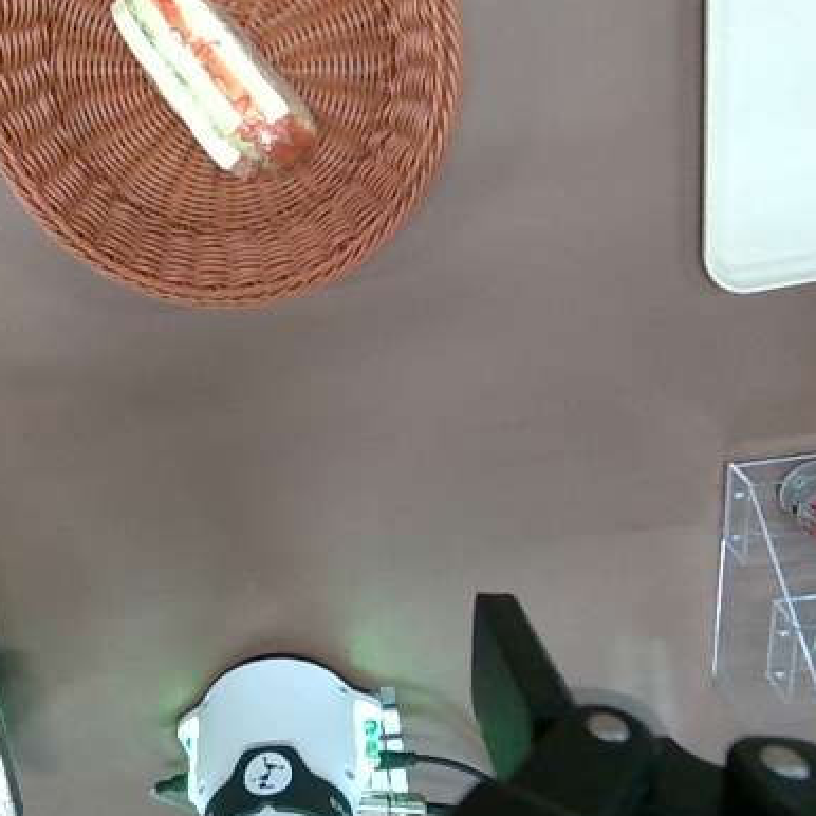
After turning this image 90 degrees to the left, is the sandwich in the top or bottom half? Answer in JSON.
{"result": "bottom"}

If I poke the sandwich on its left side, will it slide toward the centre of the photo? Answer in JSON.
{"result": "yes"}

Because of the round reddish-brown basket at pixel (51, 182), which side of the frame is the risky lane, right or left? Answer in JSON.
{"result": "left"}

